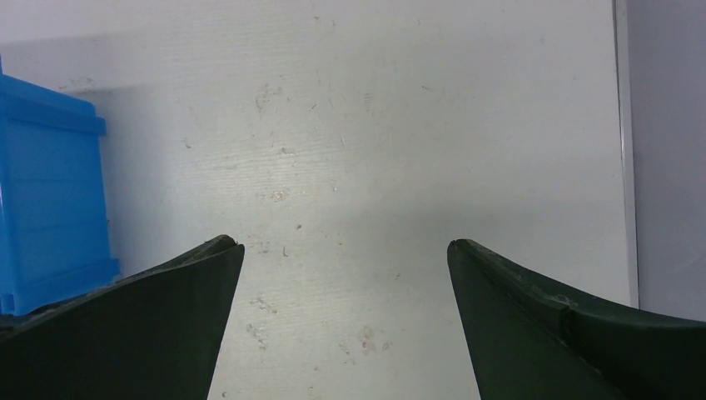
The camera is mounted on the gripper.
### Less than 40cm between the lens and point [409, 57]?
Yes.

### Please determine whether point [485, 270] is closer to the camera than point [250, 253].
Yes.

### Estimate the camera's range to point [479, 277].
Approx. 11.6cm.

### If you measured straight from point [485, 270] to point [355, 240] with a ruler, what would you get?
Approx. 24.1cm.

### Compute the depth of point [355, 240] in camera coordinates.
Approx. 34.8cm.

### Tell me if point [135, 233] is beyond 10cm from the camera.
Yes.

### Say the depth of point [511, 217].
Approx. 34.4cm.

